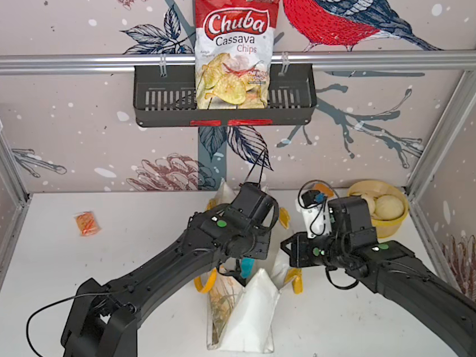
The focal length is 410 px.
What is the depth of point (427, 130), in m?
1.144
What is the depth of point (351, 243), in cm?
67.8
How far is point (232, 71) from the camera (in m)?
0.871
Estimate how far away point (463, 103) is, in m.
1.022
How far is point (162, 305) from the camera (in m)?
0.586
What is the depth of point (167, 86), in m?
0.958
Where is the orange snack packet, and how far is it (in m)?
(88, 225), 1.132 m
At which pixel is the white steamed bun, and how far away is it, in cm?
(385, 206), 111.3 cm
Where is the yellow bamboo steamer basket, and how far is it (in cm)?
(389, 205), 111.4 cm
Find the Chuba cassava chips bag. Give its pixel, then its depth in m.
(233, 26), 0.865 m
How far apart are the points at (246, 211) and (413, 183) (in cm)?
79.1
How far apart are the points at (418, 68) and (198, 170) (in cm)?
61.9
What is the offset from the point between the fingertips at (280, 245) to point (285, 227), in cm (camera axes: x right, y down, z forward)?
1.1, -4.0, 0.7
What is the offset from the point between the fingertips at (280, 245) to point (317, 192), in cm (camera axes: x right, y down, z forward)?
5.3, -10.8, -8.8
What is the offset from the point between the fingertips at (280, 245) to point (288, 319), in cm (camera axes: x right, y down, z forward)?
3.6, 17.7, 8.5
